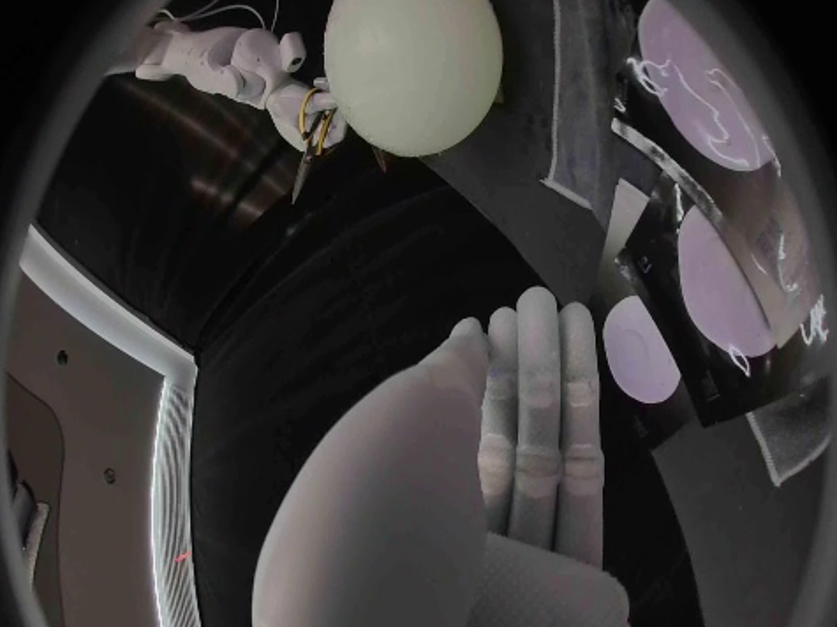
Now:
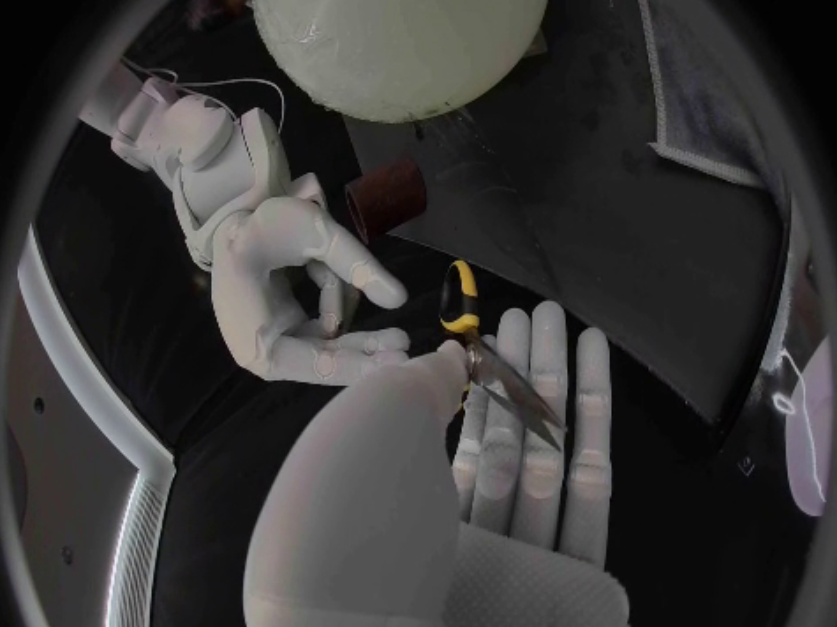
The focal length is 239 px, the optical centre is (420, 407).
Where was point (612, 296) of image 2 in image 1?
[533, 245]
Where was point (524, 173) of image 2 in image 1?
[490, 158]
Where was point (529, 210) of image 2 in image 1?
[493, 180]
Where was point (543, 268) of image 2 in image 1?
[501, 216]
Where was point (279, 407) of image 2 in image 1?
[298, 294]
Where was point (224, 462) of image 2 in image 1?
[249, 348]
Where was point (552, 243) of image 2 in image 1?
[505, 204]
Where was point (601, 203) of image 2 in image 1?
[527, 194]
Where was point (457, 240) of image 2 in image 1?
[452, 175]
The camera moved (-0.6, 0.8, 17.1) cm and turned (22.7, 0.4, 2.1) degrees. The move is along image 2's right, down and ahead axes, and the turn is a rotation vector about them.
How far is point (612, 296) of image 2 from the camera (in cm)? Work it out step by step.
In image 1: (533, 245)
Lens distortion: too large to triangulate
Estimated depth ≈ 14.0 cm
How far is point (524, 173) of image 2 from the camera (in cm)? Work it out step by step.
In image 1: (490, 158)
Lens distortion: too large to triangulate
Estimated depth ≈ 15.7 cm
